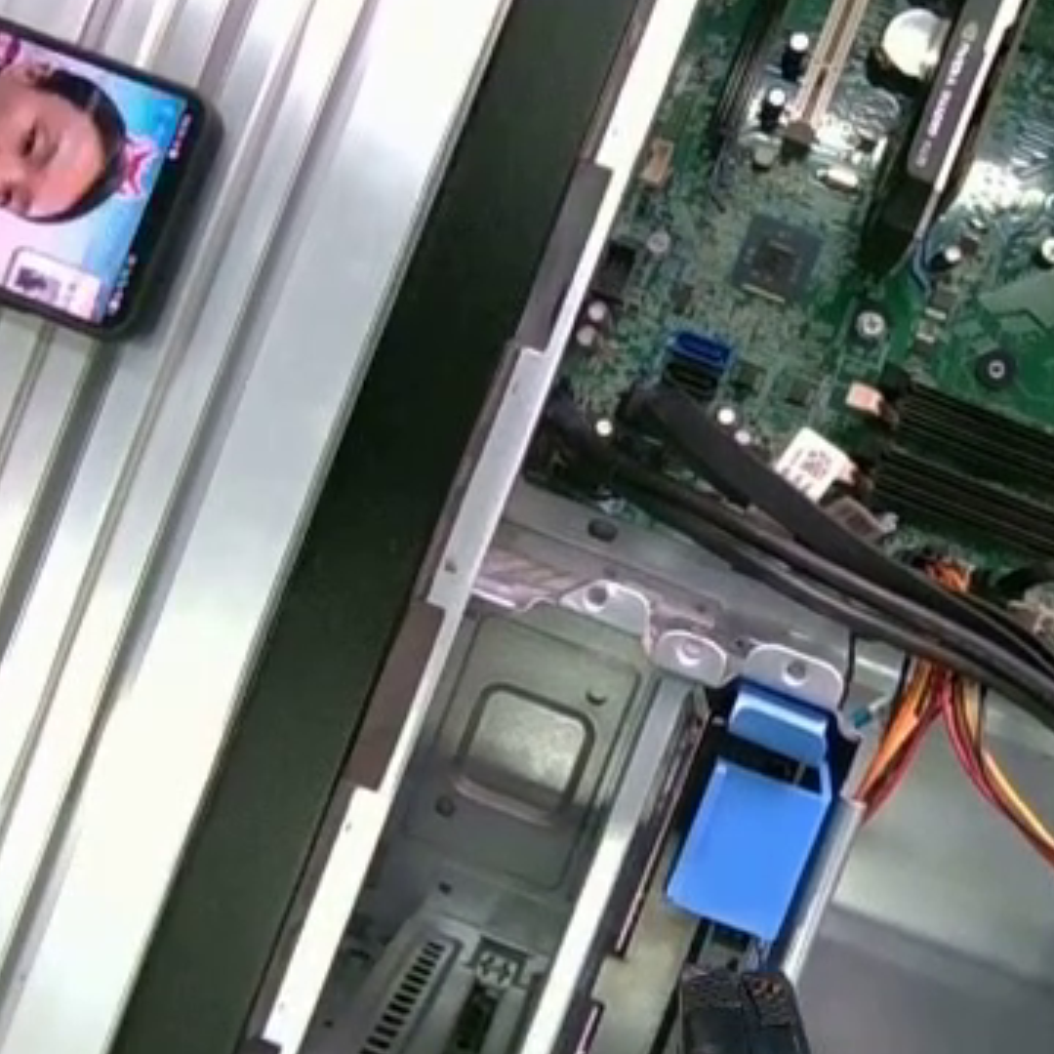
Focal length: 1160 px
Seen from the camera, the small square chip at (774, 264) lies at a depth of 33.7 centimetres.
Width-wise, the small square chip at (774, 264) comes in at 2.2 centimetres.
